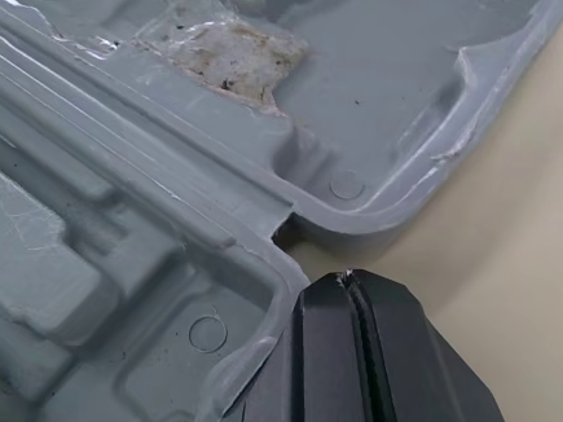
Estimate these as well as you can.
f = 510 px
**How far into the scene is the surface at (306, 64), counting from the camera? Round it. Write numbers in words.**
fourteen centimetres

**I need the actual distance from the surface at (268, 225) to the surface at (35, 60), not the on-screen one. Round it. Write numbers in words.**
eight centimetres

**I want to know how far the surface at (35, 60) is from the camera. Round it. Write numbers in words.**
thirteen centimetres

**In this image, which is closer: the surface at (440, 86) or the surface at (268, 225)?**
the surface at (268, 225)

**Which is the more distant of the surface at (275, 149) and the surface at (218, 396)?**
the surface at (275, 149)

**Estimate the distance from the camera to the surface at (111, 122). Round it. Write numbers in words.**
eleven centimetres

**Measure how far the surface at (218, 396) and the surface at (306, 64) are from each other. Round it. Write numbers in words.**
nine centimetres

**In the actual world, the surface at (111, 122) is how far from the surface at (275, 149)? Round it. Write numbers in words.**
four centimetres

